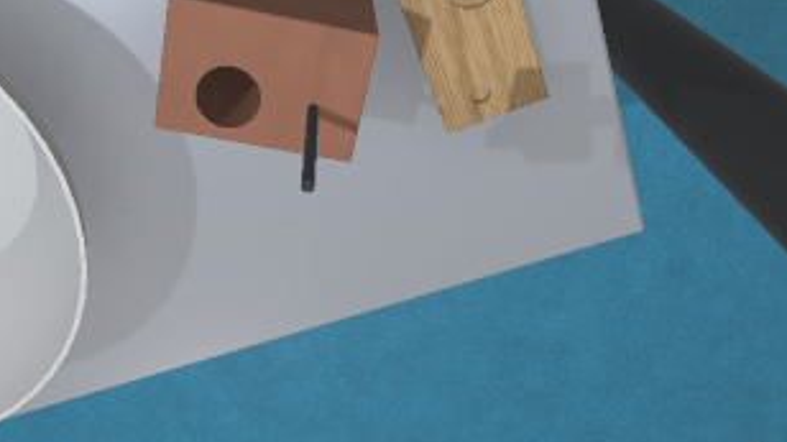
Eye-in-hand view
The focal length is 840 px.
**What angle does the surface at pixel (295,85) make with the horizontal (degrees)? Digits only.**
0

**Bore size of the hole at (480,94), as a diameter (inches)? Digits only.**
0.4

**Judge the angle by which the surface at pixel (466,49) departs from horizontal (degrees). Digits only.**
0

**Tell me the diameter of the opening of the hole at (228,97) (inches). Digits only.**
0.9

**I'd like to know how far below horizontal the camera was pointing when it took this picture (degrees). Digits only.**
62

